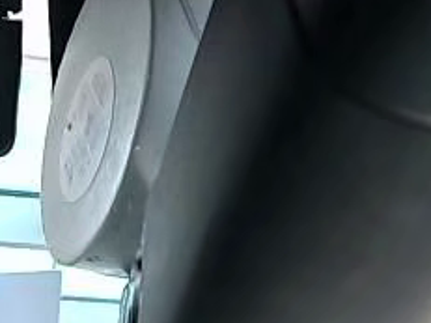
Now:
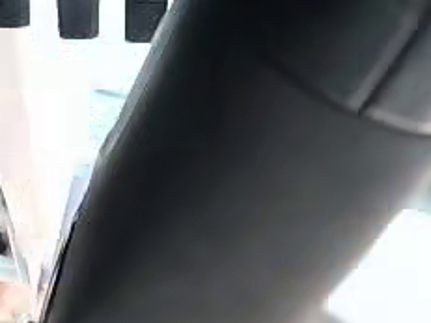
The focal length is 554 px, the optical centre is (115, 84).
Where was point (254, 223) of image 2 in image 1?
on the gripper
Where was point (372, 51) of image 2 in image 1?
on the gripper
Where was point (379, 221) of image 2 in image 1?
on the gripper
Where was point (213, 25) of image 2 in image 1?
on the gripper
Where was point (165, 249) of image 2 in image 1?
on the gripper
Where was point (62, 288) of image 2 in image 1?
on the gripper
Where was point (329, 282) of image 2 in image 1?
on the gripper
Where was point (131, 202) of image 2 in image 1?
on the gripper
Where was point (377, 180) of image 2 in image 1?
on the gripper
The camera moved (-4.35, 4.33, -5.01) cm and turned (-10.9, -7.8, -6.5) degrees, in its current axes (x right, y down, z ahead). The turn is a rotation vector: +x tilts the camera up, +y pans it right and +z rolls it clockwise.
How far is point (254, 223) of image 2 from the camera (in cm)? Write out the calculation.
Same point in image 1: it moves with the camera, so can't triangulate
Depth ≈ 5.6 cm
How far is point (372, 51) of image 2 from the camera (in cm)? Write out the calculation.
Same point in image 1: it moves with the camera, so can't triangulate
Depth ≈ 4.5 cm
